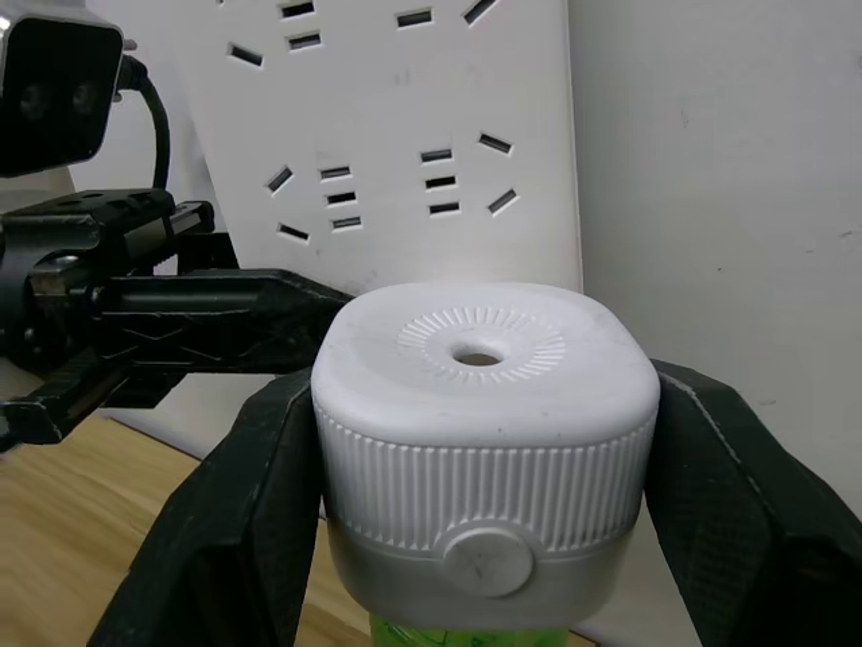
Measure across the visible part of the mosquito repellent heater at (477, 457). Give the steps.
Real span ≈ 4.7 cm
Endpoints: (325, 457), (647, 457)
Apparent span = 647 - 325 = 322 px
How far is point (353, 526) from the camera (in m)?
0.078
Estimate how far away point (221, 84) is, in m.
0.110
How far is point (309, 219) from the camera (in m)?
0.123
